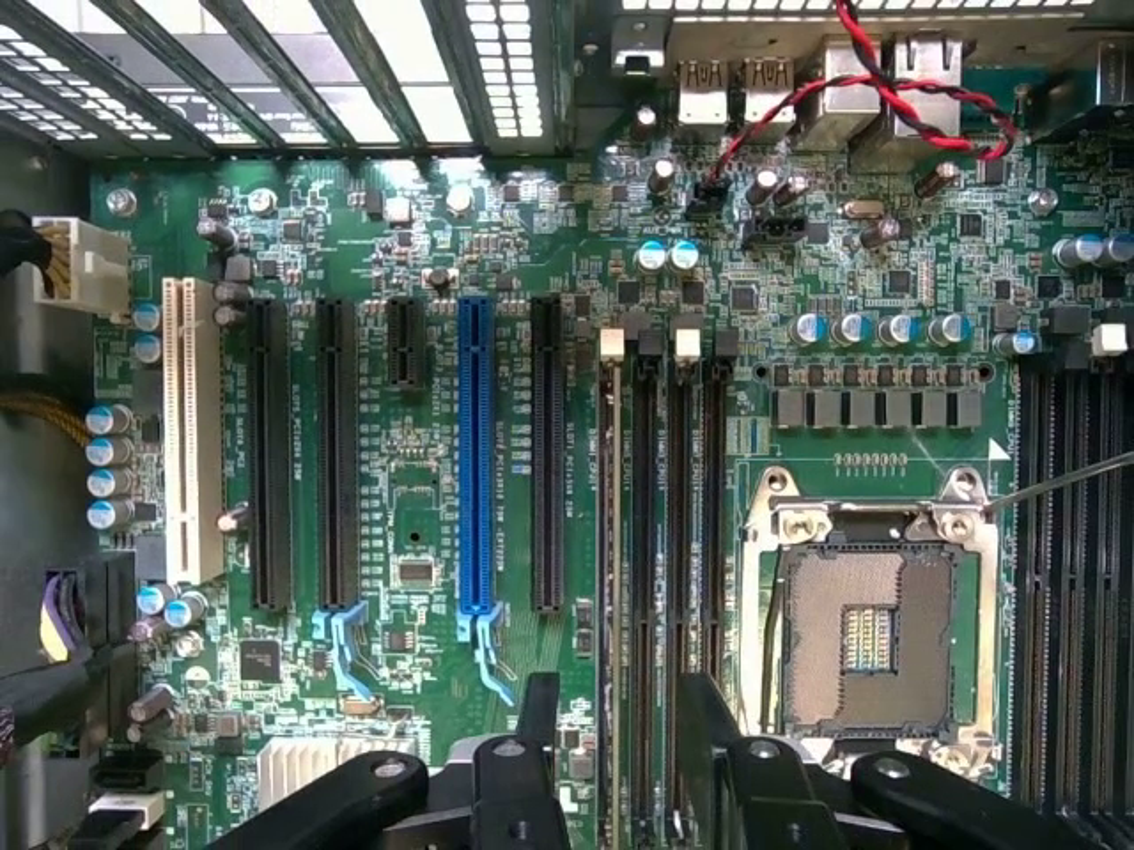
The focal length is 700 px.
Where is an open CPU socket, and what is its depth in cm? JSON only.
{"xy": [869, 627], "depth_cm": 20.7}
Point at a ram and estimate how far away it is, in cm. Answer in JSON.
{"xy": [608, 533], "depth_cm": 20.7}
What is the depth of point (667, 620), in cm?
20.7
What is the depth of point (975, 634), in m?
0.207
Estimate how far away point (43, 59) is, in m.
0.150
